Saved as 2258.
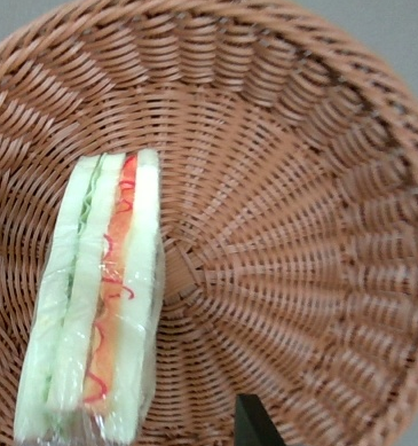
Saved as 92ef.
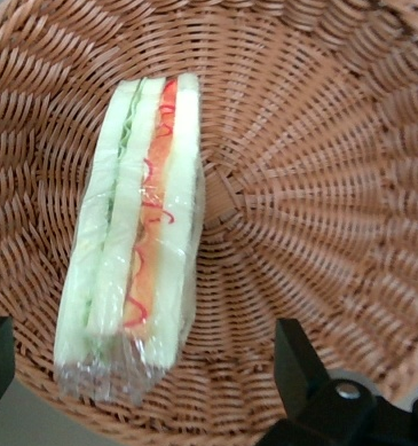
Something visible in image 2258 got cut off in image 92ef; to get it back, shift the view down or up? up
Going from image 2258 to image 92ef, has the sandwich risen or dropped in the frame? risen
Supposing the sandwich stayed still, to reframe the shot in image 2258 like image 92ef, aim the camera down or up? down
